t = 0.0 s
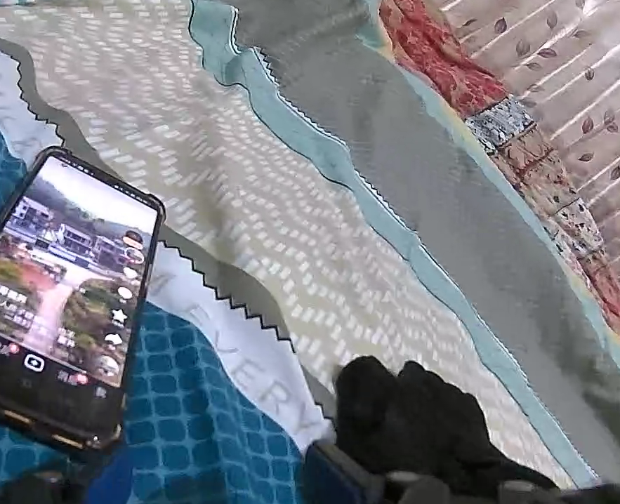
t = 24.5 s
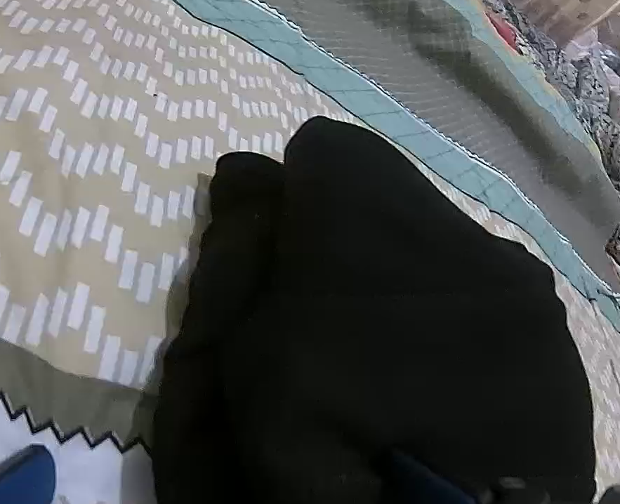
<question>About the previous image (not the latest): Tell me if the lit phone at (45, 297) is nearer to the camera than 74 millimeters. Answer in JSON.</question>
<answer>{"value": false}</answer>
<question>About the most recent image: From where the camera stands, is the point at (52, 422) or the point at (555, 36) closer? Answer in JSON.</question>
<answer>{"value": "point at (52, 422)"}</answer>
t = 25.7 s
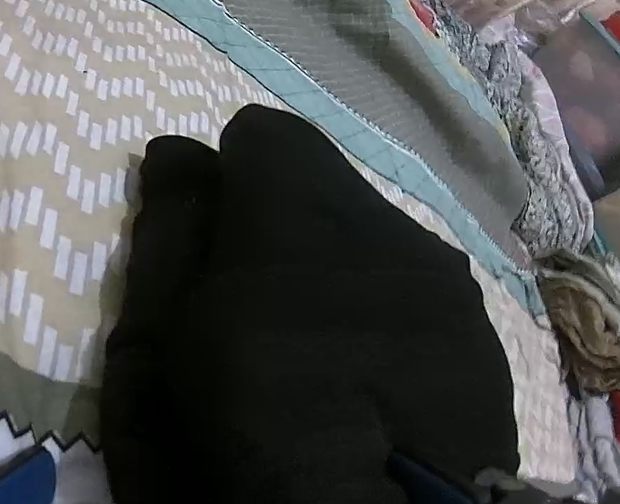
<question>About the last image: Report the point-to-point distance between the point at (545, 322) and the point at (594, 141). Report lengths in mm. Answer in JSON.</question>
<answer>{"value_mm": 704}</answer>
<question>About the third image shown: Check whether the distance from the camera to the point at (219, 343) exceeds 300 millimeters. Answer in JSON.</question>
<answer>{"value": false}</answer>
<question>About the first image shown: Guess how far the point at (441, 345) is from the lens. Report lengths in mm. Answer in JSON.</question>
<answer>{"value_mm": 427}</answer>
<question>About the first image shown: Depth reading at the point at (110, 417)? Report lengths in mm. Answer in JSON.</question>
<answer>{"value_mm": 160}</answer>
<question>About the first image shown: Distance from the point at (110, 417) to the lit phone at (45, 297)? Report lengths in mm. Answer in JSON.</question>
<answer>{"value_mm": 51}</answer>
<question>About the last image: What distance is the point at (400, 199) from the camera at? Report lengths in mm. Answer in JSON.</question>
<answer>{"value_mm": 491}</answer>
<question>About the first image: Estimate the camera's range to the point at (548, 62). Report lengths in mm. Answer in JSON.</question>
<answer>{"value_mm": 1231}</answer>
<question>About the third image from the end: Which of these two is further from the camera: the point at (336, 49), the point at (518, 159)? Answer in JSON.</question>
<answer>{"value": "point at (518, 159)"}</answer>
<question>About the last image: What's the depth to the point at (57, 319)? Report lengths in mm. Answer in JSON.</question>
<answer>{"value_mm": 144}</answer>
